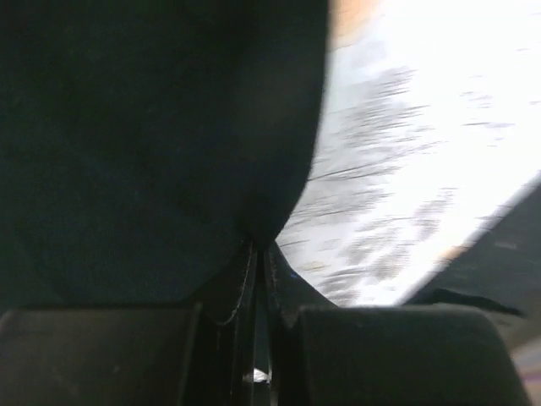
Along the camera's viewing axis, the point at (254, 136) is 115 mm out.
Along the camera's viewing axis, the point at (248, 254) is 120 mm out.
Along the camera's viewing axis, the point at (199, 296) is 82 mm out.
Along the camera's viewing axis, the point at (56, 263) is 160 mm out.
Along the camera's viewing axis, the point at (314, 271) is 167 mm out.
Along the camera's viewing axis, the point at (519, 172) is 128 mm out.
